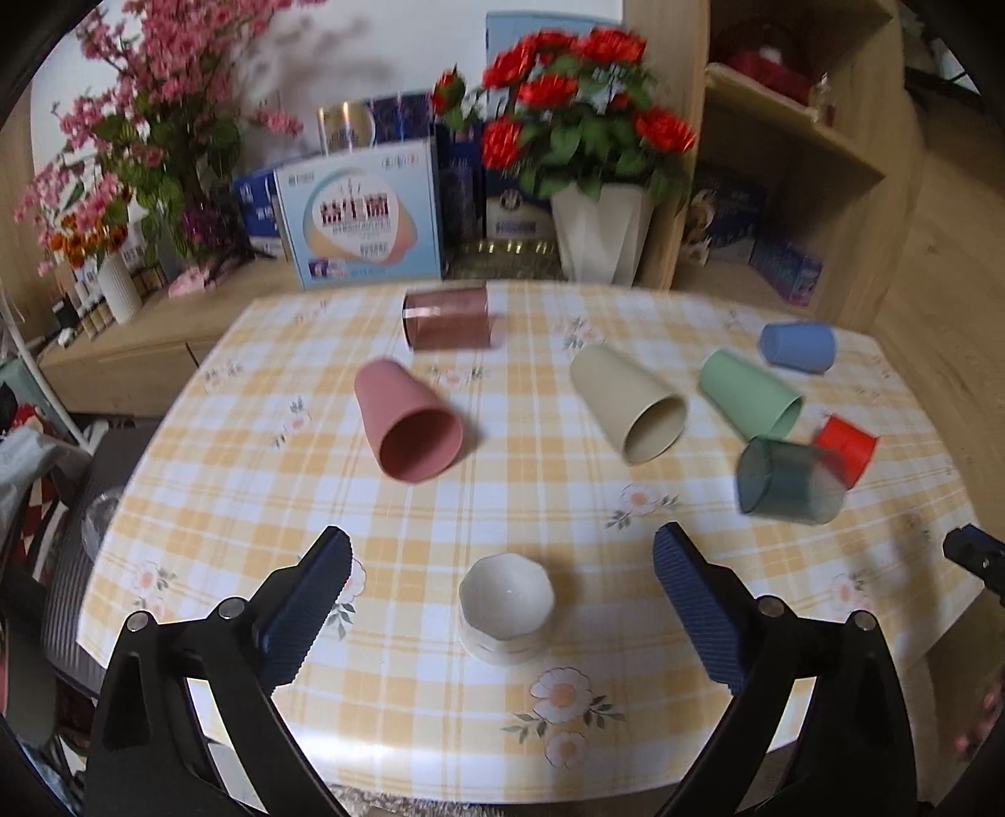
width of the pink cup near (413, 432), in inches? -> ~2.5in
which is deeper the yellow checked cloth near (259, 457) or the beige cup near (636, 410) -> the yellow checked cloth
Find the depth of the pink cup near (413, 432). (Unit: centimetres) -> ~33.3cm
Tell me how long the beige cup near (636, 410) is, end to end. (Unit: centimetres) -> ~11.9cm
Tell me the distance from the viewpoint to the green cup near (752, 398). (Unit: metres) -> ~0.308m
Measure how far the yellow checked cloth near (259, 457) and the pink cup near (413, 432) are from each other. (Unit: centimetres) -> ~16.0cm
